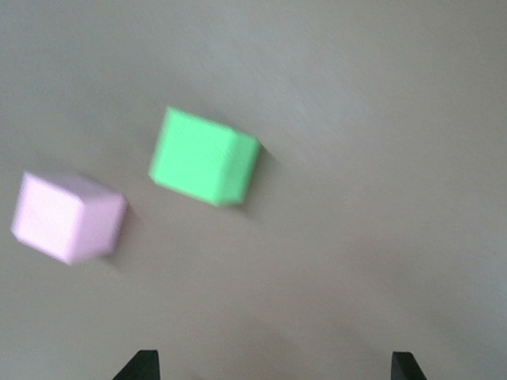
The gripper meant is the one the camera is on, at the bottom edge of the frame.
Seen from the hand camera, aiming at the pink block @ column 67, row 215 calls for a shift up.
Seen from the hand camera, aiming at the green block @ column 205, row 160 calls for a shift up.
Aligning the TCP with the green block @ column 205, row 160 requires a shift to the left.
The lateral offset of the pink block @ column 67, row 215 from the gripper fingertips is 19.7 cm to the left.
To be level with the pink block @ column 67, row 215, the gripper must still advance 18.9 cm.
